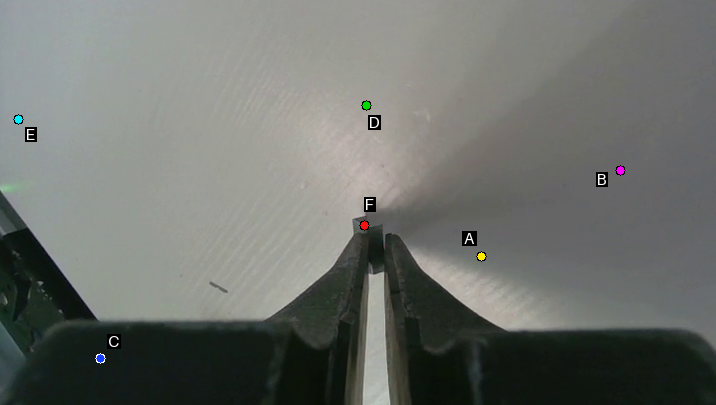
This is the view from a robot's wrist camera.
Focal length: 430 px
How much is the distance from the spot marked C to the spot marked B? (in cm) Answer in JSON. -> {"answer_cm": 11.9}
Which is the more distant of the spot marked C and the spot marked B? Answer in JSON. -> {"answer": "spot marked B"}
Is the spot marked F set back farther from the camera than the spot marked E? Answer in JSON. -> {"answer": false}
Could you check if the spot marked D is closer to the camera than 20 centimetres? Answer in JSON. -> {"answer": true}
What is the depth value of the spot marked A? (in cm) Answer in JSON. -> {"answer_cm": 13.9}
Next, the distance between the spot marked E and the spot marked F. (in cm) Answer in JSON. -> {"answer_cm": 26.5}
